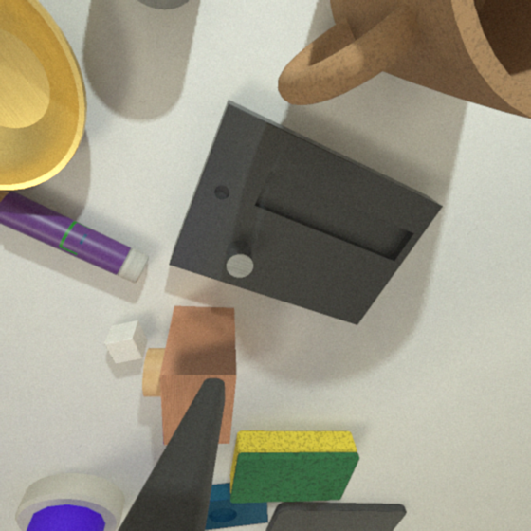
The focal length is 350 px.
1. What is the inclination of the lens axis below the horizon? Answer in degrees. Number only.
59
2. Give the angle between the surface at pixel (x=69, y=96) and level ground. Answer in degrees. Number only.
38
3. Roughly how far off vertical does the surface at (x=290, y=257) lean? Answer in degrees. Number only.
90
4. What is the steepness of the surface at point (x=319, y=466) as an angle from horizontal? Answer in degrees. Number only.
0
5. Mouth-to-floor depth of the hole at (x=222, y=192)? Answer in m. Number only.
0.003
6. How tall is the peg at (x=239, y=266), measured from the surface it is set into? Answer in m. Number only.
0.016
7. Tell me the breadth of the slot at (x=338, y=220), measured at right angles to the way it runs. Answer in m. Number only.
0.020
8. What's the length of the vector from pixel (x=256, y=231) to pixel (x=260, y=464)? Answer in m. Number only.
0.209
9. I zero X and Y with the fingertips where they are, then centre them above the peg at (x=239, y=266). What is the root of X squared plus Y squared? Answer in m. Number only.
0.040
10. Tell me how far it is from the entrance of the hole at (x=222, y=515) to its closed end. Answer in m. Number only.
0.005
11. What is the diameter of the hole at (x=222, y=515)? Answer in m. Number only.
0.028
